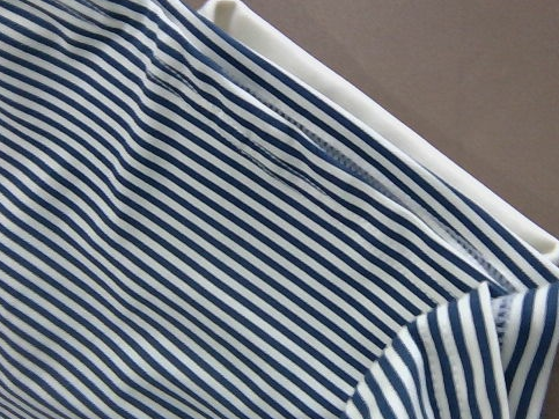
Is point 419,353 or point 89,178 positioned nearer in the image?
point 419,353

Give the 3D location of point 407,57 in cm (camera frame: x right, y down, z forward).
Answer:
(5.0, -5.9, 20.6)

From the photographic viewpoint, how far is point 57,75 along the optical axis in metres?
0.243

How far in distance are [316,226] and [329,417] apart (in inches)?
2.95

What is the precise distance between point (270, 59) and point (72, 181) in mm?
102

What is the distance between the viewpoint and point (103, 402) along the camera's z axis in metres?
0.227

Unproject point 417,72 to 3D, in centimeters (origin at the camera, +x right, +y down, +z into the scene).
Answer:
(5.3, -5.3, 20.5)

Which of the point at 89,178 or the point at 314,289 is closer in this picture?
the point at 314,289

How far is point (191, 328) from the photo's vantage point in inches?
8.81

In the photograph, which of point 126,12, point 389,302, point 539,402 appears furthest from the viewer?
point 126,12

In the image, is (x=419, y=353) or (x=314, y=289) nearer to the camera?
(x=419, y=353)

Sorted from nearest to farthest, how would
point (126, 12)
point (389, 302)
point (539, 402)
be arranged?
point (539, 402), point (389, 302), point (126, 12)

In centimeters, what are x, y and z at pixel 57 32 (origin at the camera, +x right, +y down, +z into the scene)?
(-9.6, -7.6, 23.9)

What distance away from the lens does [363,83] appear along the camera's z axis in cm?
21.0

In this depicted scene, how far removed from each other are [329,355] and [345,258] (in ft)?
0.128

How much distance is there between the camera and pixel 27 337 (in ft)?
0.785

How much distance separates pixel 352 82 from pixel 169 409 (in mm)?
153

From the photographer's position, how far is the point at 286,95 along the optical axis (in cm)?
21.4

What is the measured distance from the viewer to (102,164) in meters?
0.235

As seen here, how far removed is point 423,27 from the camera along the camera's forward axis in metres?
0.205

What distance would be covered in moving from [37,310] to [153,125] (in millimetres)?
96

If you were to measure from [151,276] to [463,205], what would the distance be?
13.1 centimetres

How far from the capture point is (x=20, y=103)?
24.7cm
